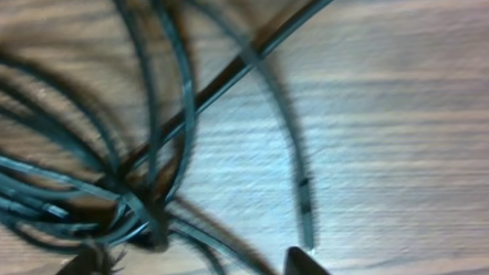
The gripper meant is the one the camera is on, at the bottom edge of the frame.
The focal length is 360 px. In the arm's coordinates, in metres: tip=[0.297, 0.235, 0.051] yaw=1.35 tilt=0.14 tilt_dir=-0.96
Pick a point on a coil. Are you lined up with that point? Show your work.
Coil: at (41, 101)
Going straight down, the gripper lands at: (216, 145)
Error right in the image ≈ -0.070 m
Error up in the image ≈ 0.016 m
Image right, in the arm's axes = (cos(yaw), sin(yaw)) = (cos(1.35), sin(1.35)) = (0.219, 0.976)
Image up, in the arm's axes = (-sin(yaw), cos(yaw)) = (-0.976, 0.219)
Move = error right × image right + error up × image up = -0.070 × (0.219, 0.976) + 0.016 × (-0.976, 0.219) = (-0.031, -0.065) m
New position = tip + move = (0.297, 0.235) + (-0.031, -0.065) = (0.266, 0.170) m
Length of the move = √((-0.031)² + (-0.065)²) = 0.072 m
Lined up (within 0.02 m)? 0.072 ≥ 0.02, so no
